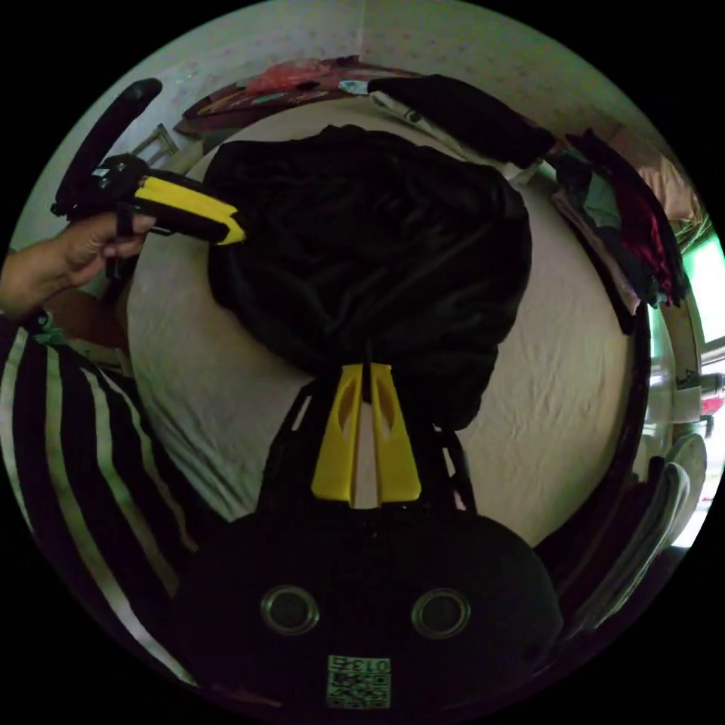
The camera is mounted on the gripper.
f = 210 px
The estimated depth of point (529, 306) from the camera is 8.3 in.
